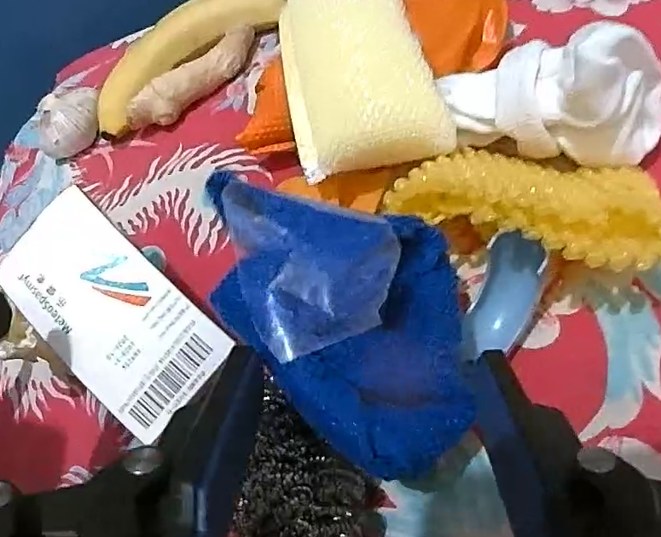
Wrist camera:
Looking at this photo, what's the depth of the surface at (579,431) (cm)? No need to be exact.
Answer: approximately 13 cm
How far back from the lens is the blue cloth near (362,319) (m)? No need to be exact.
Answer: approximately 0.12 m
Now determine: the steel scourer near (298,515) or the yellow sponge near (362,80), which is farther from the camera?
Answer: the yellow sponge
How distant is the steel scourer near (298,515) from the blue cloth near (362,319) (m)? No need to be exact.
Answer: approximately 0.05 m
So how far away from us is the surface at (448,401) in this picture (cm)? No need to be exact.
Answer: approximately 12 cm
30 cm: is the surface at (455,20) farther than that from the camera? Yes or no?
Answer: no
